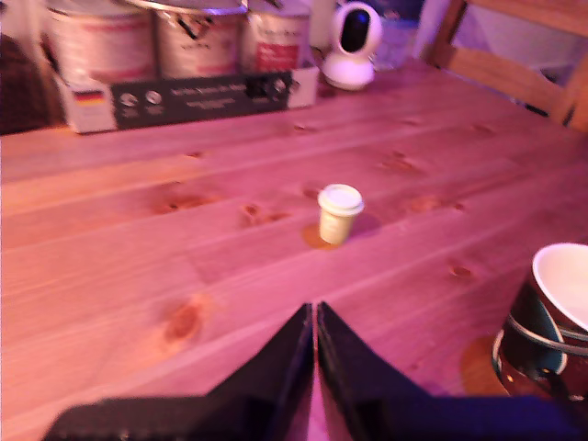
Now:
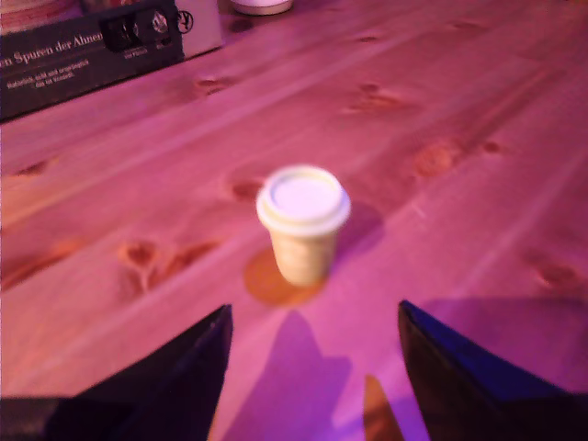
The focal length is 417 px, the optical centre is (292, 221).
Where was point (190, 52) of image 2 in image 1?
[291, 106]
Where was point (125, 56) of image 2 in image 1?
[253, 101]
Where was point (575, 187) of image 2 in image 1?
[497, 238]
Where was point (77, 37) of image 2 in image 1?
[232, 85]
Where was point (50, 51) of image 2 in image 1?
[216, 90]
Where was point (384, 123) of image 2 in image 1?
[400, 178]
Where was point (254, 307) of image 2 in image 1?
[304, 245]
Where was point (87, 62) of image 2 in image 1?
[233, 100]
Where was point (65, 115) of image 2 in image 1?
[213, 128]
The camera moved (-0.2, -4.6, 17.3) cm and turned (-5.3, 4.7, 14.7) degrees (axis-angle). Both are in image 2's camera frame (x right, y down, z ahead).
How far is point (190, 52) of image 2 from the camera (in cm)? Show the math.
Match in image 1: (291, 106)
Lens distortion: small
Without the rotation = (291, 106) rotated by (5.3, -4.7, -14.7) degrees = (221, 71)
Parallax in x = 221 - 190 = 31 px
Pixels from centre = 221 - 292 = -71 px
Depth = (focal length · move right - pixels from centre · move ahead) / parallax = (417 · (-0.2) - (-71) · 17.3) / 31 = (-83.4 - (-1228.3)) / 31 = 1144.9 / 31 = 36.9 cm
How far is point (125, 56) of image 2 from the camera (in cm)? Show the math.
Match in image 1: (253, 101)
Lens distortion: small
Without the rotation = (253, 101) rotated by (5.3, -4.7, -14.7) degrees = (181, 75)
Parallax in x = 181 - 125 = 56 px
Pixels from centre = 181 - 292 = -111 px
Depth = (focal length · move right - pixels from centre · move ahead) / parallax = (417 · (-0.2) - (-111) · 17.3) / 56 = (-83.4 - (-1920.3)) / 56 = 1836.9 / 56 = 32.8 cm
